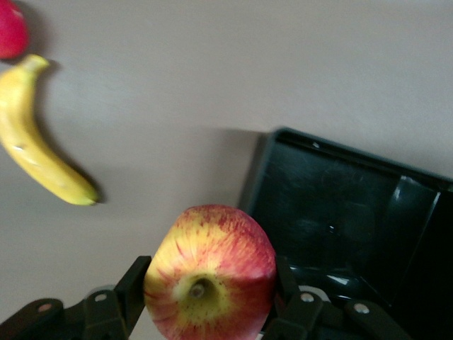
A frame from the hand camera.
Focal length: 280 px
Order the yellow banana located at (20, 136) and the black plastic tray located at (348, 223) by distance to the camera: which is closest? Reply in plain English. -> Comparing the yellow banana located at (20, 136) with the black plastic tray located at (348, 223), the nearer to the camera is the yellow banana.
